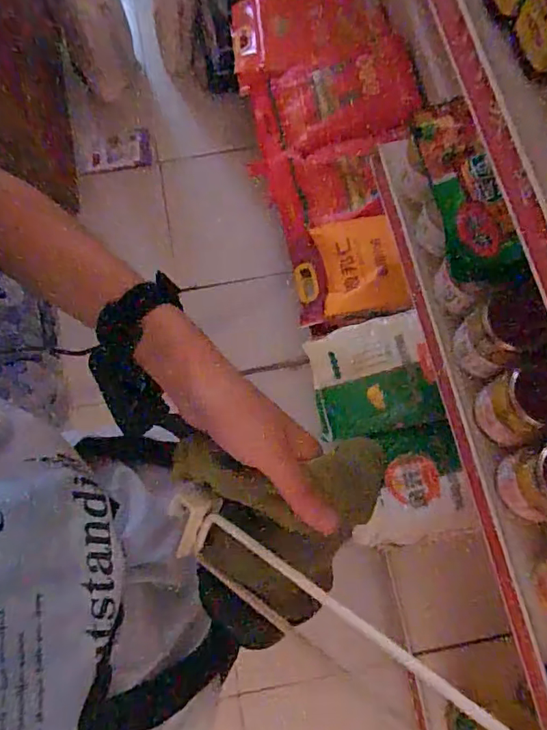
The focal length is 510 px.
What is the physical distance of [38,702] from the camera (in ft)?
0.98

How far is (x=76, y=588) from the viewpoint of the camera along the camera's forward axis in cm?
32.5

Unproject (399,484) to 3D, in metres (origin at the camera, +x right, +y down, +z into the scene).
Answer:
(0.282, 0.268, 1.146)

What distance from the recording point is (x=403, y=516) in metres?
1.12

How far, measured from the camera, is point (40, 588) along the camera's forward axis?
1.003ft

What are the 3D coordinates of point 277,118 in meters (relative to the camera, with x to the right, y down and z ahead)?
(0.014, -0.777, 1.619)

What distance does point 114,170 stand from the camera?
1.83m

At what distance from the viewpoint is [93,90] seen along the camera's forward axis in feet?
6.20

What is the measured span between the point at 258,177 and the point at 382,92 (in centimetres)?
44.2

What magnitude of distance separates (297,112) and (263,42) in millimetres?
228

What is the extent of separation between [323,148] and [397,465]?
0.89 m

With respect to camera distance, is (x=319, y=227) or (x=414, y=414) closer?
(x=414, y=414)

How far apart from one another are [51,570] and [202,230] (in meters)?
1.60

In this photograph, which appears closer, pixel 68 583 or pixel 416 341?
pixel 68 583

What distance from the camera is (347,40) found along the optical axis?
4.694ft

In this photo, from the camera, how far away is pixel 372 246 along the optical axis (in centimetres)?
127.4

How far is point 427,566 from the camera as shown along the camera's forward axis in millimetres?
1082

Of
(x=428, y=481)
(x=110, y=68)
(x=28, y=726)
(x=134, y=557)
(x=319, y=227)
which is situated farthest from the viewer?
(x=110, y=68)

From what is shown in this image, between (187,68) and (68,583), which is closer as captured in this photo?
(68,583)

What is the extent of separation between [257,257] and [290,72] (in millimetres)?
552

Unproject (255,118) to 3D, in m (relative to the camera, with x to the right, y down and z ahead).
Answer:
(-0.060, -0.819, 1.706)

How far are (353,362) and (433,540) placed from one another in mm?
419

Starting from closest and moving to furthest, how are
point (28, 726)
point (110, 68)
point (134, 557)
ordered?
point (28, 726) < point (134, 557) < point (110, 68)
